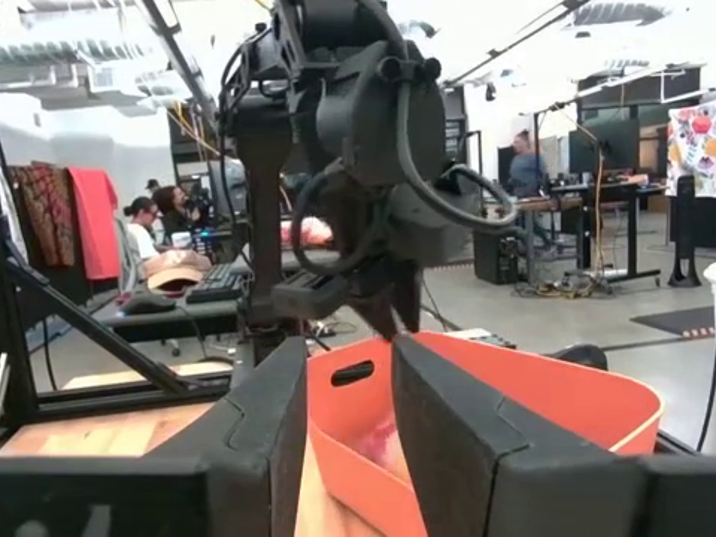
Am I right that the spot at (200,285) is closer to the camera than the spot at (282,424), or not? No
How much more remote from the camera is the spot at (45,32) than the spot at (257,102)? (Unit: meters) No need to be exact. 3.0
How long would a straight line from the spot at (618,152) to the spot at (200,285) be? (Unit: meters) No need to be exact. 4.3
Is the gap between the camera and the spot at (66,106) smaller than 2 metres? No
